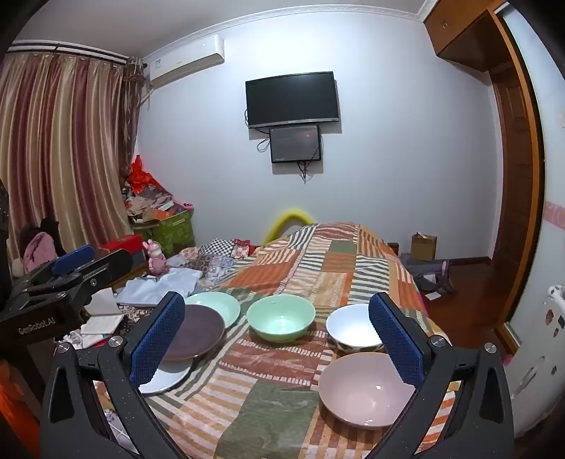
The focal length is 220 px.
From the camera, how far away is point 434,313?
1.143m

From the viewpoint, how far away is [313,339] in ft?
1.338

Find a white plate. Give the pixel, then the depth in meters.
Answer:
[170,378], 0.298 meters

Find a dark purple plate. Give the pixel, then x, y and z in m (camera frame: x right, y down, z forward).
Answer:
[198, 330], at (-0.175, 0.216, 0.435)

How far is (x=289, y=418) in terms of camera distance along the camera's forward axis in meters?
0.226

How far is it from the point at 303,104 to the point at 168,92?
55.93 inches

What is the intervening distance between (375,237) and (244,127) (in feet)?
4.520

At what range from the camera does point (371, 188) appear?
1.621 meters

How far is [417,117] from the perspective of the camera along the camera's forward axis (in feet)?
4.376

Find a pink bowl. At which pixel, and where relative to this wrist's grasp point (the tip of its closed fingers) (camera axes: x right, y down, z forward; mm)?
(367, 388), offset (145, 210, 132)

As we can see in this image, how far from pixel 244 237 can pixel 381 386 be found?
1.817 meters

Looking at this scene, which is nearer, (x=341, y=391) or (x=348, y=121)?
(x=341, y=391)

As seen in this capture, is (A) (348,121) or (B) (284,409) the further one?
(A) (348,121)

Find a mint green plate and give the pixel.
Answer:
(217, 307)

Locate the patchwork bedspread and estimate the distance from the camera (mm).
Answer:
(311, 261), 769 mm

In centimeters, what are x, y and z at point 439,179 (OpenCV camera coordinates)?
(140.1, -46.7, 144.3)

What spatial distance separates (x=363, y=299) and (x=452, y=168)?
66.98 inches

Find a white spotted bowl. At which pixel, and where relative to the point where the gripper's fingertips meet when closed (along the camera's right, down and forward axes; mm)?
(351, 327), offset (164, 166, 298)

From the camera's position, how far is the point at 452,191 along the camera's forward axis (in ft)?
4.712

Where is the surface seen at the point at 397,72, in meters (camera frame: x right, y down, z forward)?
(1.014, -1.362, 1.238)

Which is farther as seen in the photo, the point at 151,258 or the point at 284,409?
the point at 151,258

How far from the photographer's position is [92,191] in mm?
1336

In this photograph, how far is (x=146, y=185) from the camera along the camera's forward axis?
1943mm
